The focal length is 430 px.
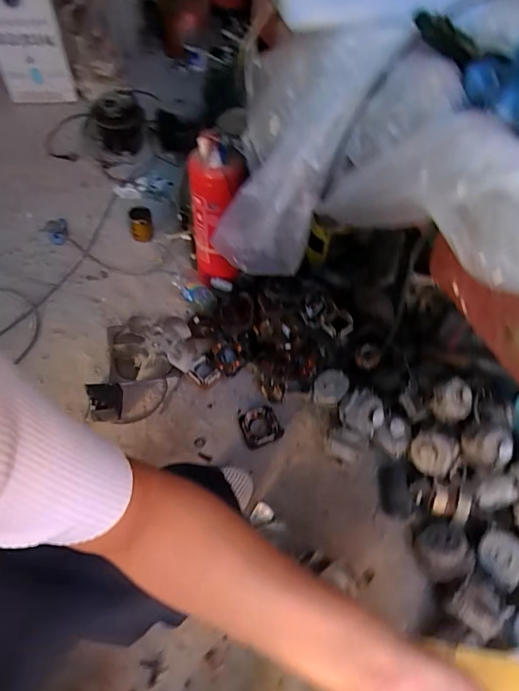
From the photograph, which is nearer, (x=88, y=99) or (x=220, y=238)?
(x=220, y=238)

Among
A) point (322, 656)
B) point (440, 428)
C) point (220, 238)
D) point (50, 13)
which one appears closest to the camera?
point (322, 656)

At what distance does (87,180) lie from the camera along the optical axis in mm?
1452

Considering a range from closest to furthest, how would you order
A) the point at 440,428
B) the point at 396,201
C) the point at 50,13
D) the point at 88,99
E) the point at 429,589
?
1. the point at 396,201
2. the point at 429,589
3. the point at 440,428
4. the point at 50,13
5. the point at 88,99

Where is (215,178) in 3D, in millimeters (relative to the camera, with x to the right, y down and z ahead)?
(-97, -368, 934)

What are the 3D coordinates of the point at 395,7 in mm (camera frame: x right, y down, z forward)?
(167, -418, 515)

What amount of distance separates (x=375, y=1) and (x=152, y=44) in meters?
1.957

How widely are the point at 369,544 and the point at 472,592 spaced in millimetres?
197

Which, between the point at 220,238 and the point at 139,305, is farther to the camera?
the point at 139,305

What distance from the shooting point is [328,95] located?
0.522 m

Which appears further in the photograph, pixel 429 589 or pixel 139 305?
pixel 139 305

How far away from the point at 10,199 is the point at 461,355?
1.440m

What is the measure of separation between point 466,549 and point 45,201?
58.12 inches

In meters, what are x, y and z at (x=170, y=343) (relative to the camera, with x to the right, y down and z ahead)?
(-0.208, -0.007, 1.007)

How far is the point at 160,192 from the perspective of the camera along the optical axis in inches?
54.98

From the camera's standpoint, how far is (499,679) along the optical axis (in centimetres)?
37.4

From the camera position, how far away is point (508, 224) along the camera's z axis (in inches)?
14.28

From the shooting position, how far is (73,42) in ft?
4.765

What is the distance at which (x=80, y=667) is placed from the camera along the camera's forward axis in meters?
0.699

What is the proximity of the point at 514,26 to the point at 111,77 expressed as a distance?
1.457 metres

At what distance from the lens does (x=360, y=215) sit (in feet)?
1.747

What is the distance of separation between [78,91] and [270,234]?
4.879 ft

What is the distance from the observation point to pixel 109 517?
0.990 ft
